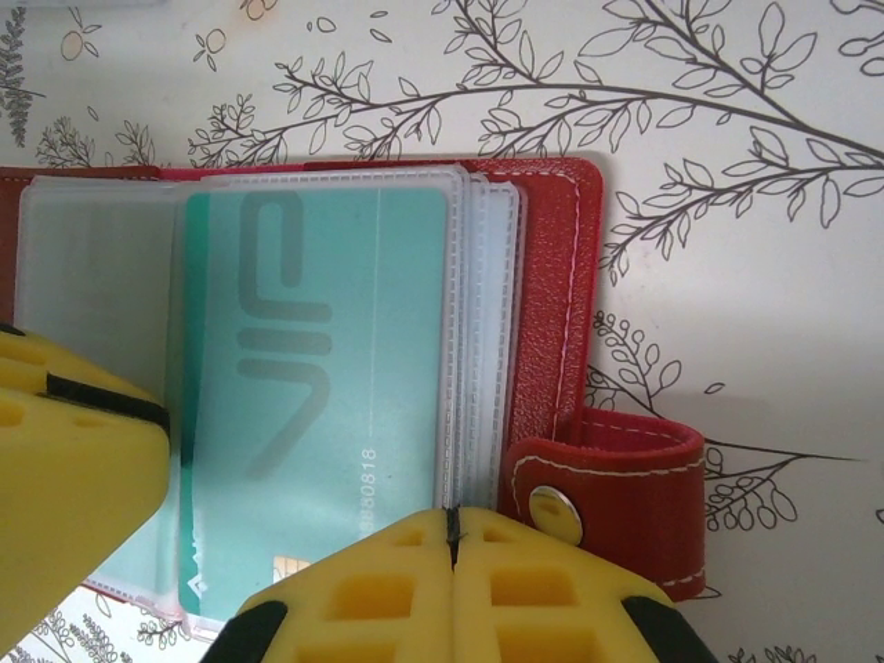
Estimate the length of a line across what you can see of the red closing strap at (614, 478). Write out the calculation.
Real size ~ 2.7 cm
Edges: (535, 438), (705, 525)
Apparent size = sqrt((705 - 535)**2 + (525 - 438)**2) = 191 px
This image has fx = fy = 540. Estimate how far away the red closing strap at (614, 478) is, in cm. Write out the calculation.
Depth = focal length * real size / apparent size = 540 * 2.7 / 191 = 7.6 cm
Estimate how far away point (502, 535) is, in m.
0.080
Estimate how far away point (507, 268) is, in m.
0.091
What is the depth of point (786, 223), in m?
0.081
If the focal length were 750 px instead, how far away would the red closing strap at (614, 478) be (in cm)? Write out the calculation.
Depth = focal length * real size / apparent size = 750 * 2.7 / 191 = 10.6 cm
